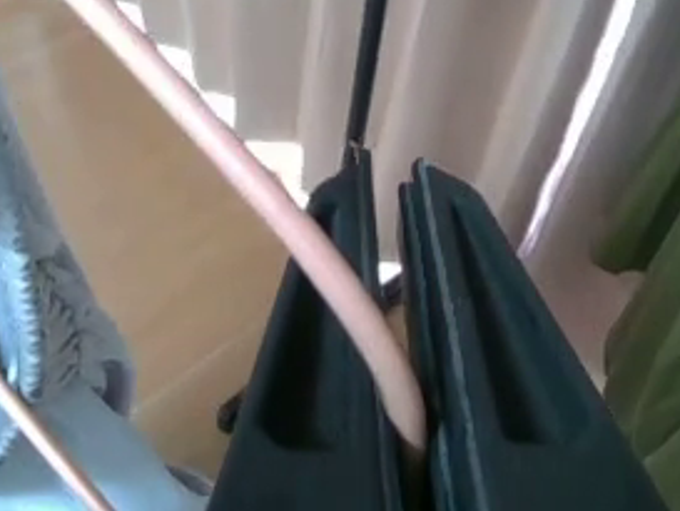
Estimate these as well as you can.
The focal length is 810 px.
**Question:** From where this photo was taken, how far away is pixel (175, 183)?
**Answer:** 1450 millimeters.

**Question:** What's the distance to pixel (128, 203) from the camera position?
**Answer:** 1419 millimeters.

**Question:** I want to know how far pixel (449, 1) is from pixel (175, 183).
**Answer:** 695 millimeters.

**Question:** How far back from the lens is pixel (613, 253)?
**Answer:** 857 millimeters.

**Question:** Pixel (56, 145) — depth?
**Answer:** 1490 millimeters.

